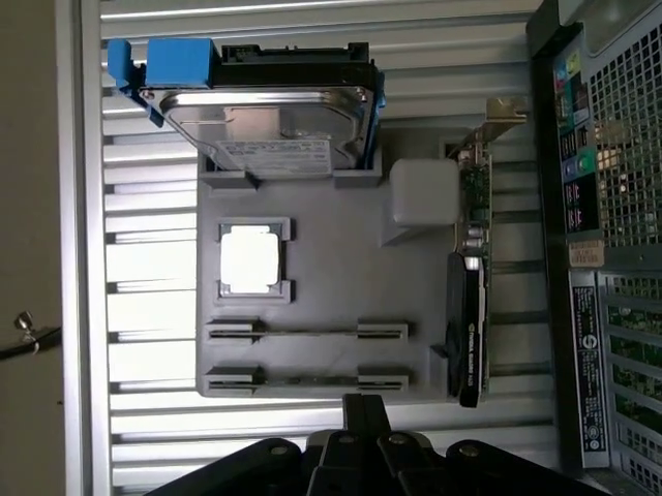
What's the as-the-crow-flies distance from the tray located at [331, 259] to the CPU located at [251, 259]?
Looks like 60 millimetres.
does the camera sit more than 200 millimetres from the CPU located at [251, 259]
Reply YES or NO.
YES
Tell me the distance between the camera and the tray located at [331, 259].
311 millimetres.
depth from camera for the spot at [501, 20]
Depth: 327 millimetres.
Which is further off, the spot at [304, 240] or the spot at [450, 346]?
Farther: the spot at [304, 240]
